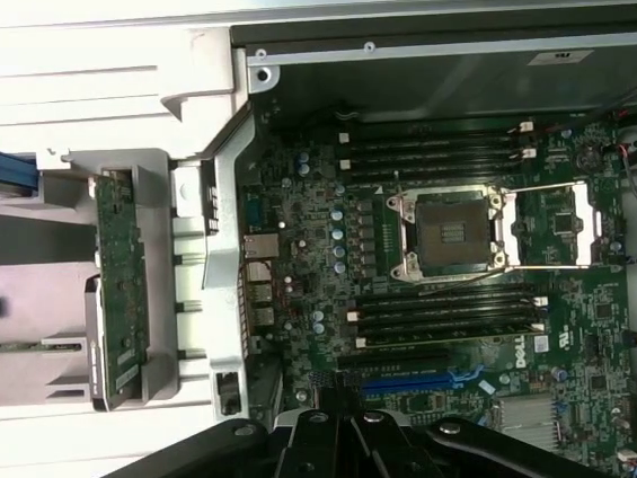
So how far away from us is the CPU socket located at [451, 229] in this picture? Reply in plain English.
Roughly 35.1 centimetres.
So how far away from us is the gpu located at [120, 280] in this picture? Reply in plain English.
Roughly 30.7 centimetres.
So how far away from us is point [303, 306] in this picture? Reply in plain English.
Roughly 35.0 centimetres.
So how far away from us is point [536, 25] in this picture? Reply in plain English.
Roughly 20.7 centimetres.
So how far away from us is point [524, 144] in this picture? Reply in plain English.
Roughly 34.3 centimetres.
